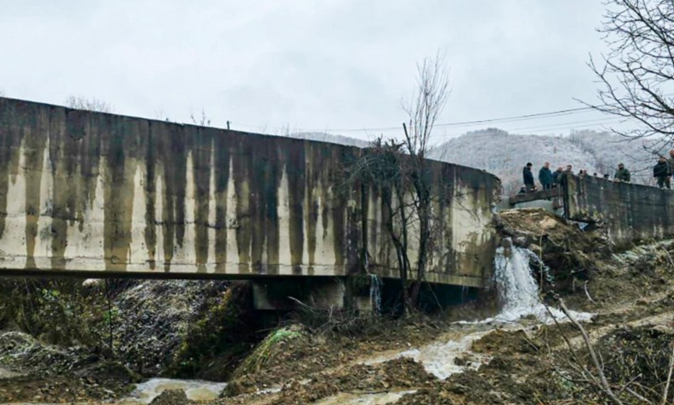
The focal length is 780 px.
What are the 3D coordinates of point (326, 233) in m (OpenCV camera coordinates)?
(-0.19, 0.55, 13.77)

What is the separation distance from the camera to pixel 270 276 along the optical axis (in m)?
13.4

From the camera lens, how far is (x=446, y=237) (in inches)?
612

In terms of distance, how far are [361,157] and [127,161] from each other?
438 centimetres

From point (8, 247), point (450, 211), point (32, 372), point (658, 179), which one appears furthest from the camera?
point (658, 179)

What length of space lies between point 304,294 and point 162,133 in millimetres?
3994

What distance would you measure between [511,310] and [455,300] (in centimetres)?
134

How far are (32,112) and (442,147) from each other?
32.0 feet

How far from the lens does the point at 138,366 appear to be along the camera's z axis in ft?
49.8

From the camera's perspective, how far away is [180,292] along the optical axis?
56.2ft

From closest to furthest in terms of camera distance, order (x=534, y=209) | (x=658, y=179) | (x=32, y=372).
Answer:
1. (x=32, y=372)
2. (x=534, y=209)
3. (x=658, y=179)

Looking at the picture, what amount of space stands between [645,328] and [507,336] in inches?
89.6

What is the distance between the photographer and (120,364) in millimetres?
12727

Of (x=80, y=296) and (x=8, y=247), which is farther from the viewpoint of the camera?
(x=80, y=296)

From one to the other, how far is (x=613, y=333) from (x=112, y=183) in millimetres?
7497

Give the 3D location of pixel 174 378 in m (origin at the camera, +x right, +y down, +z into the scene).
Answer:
(-2.91, 3.16, 13.94)

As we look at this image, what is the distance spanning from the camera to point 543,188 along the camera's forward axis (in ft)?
72.6

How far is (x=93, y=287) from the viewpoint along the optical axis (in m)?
17.9

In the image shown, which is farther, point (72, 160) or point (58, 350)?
point (58, 350)

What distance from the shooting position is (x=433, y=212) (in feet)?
50.2

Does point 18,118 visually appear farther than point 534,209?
No

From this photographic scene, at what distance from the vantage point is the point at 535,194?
2066cm

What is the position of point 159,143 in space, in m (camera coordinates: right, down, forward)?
(-2.76, -0.92, 12.11)
